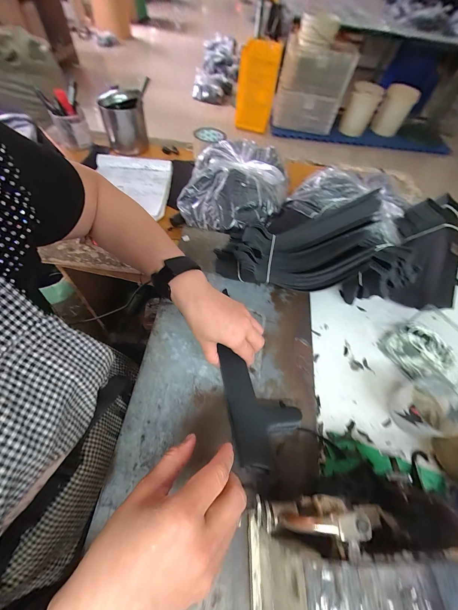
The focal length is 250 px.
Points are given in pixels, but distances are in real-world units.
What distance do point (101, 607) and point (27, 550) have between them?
145 mm

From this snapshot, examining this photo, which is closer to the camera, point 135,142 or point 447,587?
point 447,587

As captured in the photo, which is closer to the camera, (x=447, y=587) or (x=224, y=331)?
(x=447, y=587)

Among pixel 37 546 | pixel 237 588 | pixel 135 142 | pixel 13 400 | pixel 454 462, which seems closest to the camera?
pixel 13 400

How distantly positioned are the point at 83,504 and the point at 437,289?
0.65 meters

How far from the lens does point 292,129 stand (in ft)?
7.66

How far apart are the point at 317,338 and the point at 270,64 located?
247.5 cm

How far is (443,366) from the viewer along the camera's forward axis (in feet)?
1.23

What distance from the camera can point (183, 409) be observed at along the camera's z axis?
32.8 centimetres

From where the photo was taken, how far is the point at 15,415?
152mm

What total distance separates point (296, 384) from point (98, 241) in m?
0.34

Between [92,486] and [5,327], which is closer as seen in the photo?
[5,327]

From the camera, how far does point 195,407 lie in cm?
32.9

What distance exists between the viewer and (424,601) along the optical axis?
154 millimetres

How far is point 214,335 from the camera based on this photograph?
0.29 metres

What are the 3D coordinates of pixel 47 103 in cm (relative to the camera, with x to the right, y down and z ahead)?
(-46.0, -51.1, 62.1)

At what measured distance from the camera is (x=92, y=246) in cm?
52.7

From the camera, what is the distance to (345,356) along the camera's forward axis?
38.7 centimetres

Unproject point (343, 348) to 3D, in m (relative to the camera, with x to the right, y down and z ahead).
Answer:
(0.185, 0.070, 0.395)

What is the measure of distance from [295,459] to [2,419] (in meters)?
0.30

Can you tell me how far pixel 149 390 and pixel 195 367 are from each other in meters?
0.07

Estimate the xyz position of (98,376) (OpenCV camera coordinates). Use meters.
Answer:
(-0.113, 0.062, 0.213)

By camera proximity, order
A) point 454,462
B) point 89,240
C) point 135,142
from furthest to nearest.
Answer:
point 135,142
point 89,240
point 454,462
